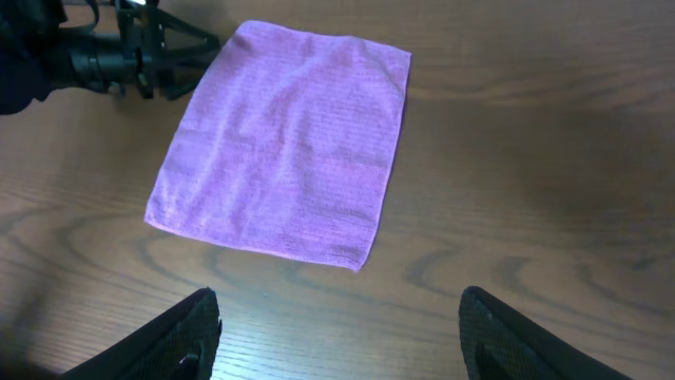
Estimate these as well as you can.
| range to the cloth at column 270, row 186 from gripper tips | 0.33 m |
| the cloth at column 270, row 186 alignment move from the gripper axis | 0.08 m to the left; 0.10 m down |
